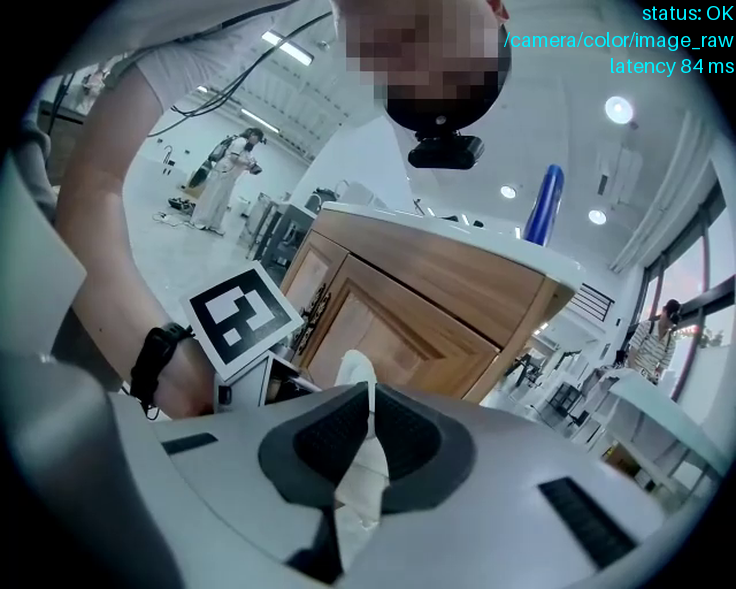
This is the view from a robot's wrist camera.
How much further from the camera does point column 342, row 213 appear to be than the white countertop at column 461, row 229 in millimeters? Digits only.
222
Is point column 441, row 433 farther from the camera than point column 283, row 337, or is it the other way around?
point column 283, row 337
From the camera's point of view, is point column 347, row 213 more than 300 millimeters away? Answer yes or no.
yes
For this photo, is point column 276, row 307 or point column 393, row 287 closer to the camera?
point column 276, row 307
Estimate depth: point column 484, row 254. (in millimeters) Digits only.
156
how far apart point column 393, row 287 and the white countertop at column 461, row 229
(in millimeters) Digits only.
109
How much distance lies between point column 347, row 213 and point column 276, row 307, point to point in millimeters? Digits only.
342
